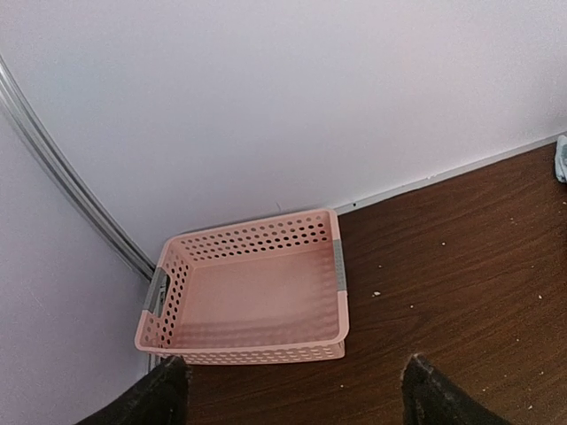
how much further does the gripper need to advance to be level with the pink basket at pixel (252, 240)
Answer:
Roughly 14.6 inches
By how much, and which way, is the pink basket off to the side of the gripper?
Answer:
Left 2.7 inches
